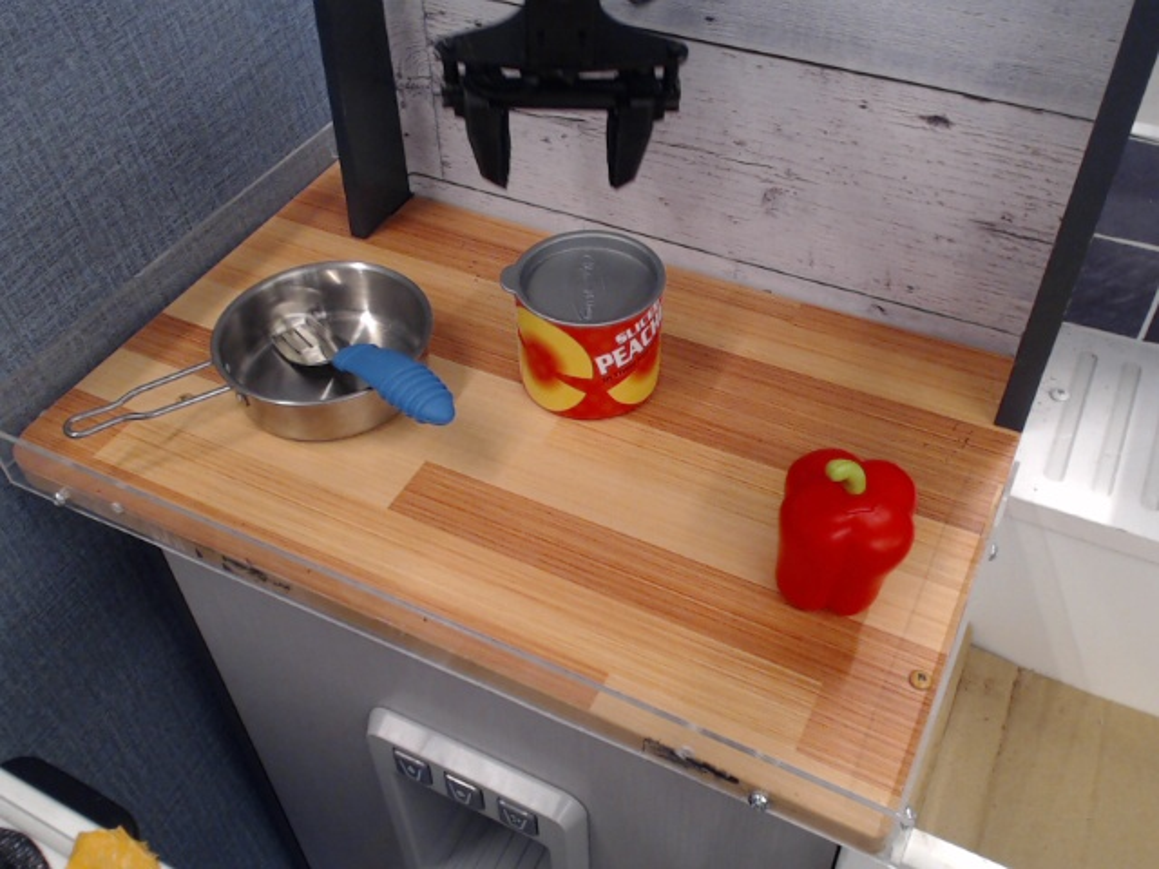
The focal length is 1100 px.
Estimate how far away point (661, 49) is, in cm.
45.3
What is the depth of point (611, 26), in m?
0.459
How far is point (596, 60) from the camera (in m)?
0.448
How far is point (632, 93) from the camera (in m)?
0.460
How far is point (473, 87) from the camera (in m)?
0.458
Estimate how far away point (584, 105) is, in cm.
47.0
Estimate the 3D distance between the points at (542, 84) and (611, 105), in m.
0.031
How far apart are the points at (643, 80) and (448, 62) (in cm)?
8.1
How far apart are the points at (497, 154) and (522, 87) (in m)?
0.032
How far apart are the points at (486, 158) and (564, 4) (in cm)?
8.6
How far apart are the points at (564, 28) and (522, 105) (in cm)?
5.0
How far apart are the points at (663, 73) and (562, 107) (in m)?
0.045
